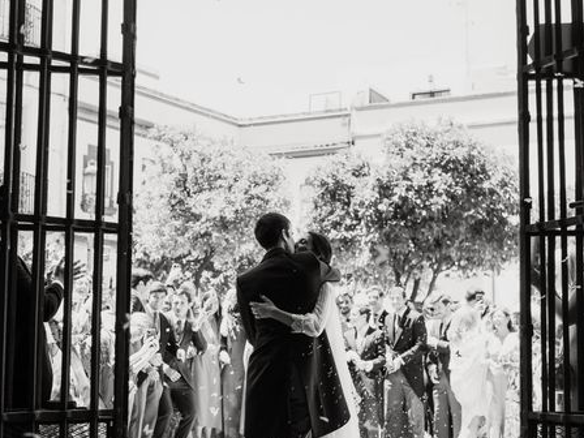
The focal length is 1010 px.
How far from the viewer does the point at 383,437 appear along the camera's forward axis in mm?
12731

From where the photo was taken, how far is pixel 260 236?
21.7 feet

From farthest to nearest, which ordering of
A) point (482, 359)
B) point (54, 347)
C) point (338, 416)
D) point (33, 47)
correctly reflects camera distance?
point (482, 359) > point (54, 347) > point (338, 416) > point (33, 47)

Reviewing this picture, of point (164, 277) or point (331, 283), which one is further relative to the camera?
point (164, 277)

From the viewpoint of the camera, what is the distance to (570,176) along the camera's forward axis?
31188mm

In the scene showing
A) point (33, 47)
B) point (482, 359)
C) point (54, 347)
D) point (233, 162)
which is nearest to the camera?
point (33, 47)

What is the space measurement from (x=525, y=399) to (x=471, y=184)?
23.8m

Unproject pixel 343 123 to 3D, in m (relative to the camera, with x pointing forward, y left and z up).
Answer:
(44.25, -2.26, 4.20)

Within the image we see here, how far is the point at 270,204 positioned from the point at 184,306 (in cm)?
2200

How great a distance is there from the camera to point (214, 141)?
34.6 meters

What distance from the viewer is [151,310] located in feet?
36.5

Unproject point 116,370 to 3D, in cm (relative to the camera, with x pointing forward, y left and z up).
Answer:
(506, 88, -76)

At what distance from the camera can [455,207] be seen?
2850 centimetres

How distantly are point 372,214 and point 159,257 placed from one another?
8.11 m

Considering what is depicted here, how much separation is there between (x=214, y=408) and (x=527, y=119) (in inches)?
313

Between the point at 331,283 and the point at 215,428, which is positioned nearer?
the point at 331,283

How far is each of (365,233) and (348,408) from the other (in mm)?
22365

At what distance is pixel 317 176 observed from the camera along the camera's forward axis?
3088 cm

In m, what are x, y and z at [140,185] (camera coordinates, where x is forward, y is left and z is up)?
(37.55, 5.65, 1.23)

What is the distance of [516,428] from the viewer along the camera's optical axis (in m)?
12.0

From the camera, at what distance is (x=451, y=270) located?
30.0 m

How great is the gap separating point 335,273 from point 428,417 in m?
6.75

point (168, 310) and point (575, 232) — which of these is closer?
point (575, 232)
